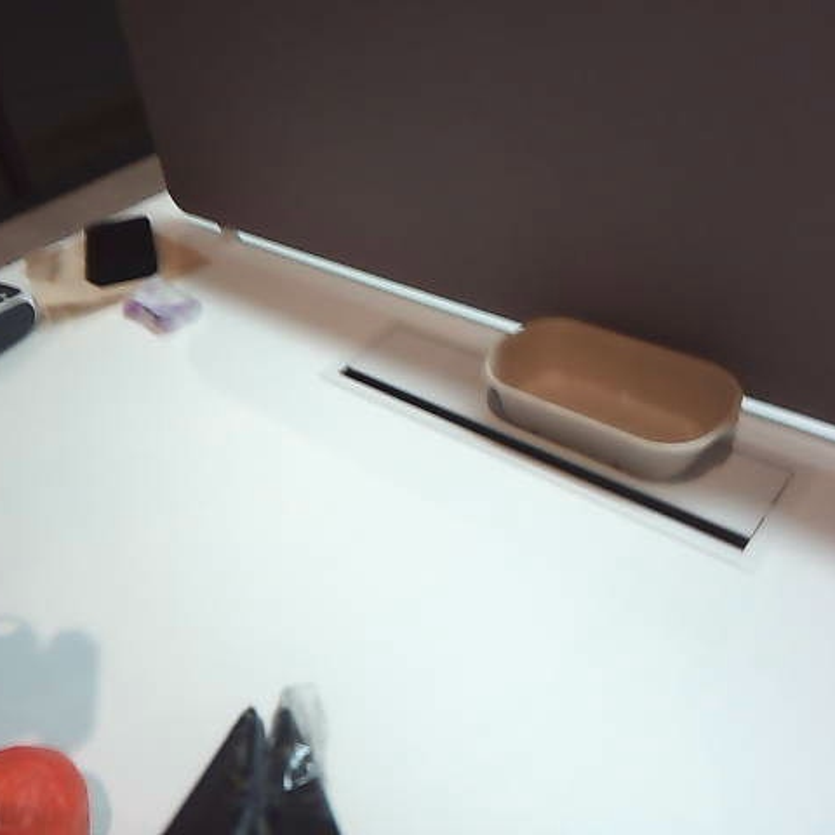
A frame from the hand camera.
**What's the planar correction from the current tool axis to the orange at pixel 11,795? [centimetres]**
15.6 cm to the left, 27.5 cm down

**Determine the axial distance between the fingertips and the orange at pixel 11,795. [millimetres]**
165 mm

